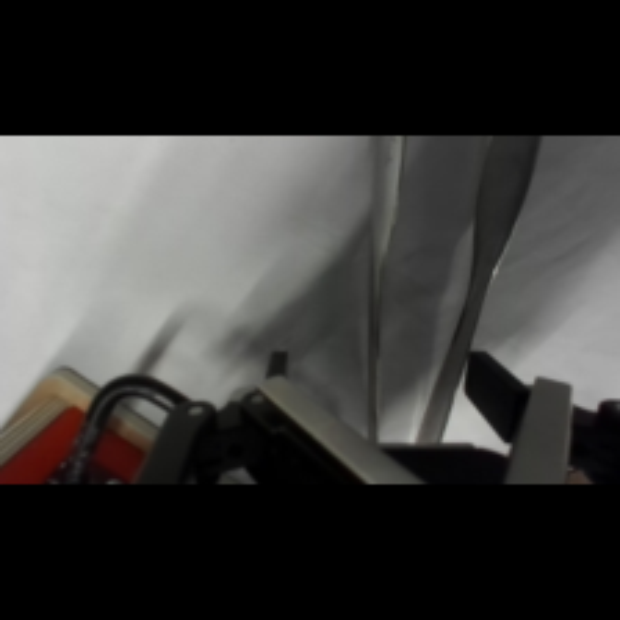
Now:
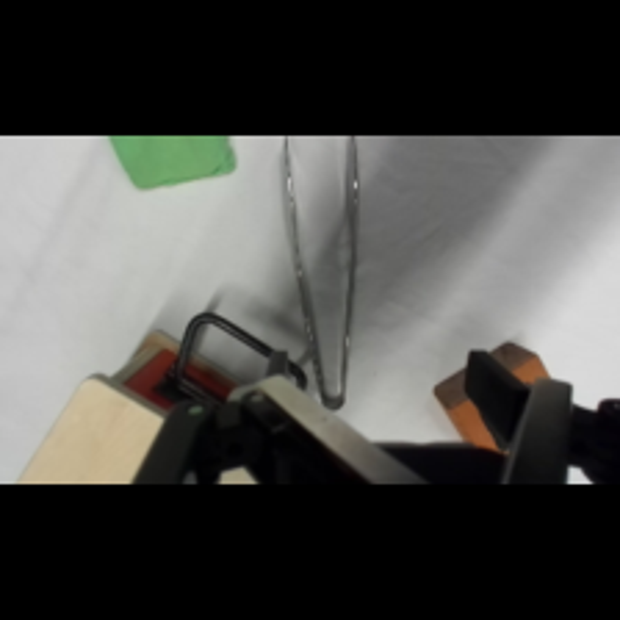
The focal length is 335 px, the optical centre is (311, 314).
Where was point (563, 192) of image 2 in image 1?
out of view
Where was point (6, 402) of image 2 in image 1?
out of view
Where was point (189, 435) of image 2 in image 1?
on the gripper
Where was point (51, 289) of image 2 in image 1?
out of view
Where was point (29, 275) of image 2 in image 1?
out of view
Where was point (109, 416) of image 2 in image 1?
out of view
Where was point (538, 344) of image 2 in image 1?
out of view
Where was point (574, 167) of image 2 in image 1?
out of view
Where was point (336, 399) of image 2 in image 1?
hidden
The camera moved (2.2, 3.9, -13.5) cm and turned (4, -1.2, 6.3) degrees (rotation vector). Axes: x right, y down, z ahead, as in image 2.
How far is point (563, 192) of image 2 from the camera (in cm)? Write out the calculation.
Match in image 1: out of view, so can't triangulate
Estimated depth ≈ 30.3 cm
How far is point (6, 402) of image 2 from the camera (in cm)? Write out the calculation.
Match in image 1: out of view, so can't triangulate
Estimated depth ≈ 31.6 cm
